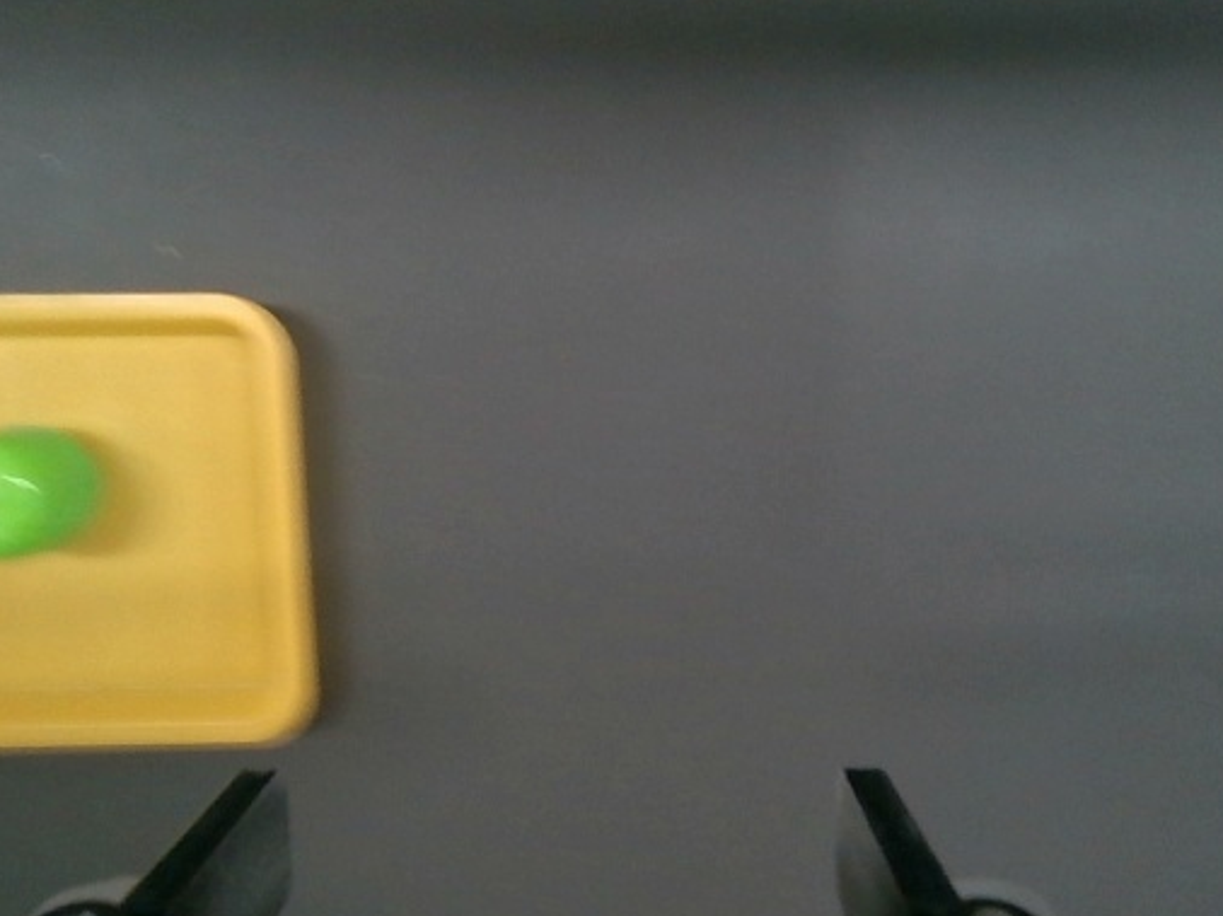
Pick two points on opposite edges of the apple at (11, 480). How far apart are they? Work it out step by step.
Physical span ~ 7.0 cm
Edges: (3, 431), (24, 555)
Span in the image = sqrt((24 - 3)**2 + (555 - 431)**2) = 126 px
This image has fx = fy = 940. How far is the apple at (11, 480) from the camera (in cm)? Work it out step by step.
Distance from the camera = focal length * physical span / span in the image = 940 * 7.0 / 126 = 52.2 cm
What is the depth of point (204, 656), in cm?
57.2
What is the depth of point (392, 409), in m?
0.556
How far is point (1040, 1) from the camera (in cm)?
53.6
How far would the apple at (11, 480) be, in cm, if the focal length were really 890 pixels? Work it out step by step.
Distance from the camera = focal length * physical span / span in the image = 890 * 7.0 / 126 = 49.4 cm
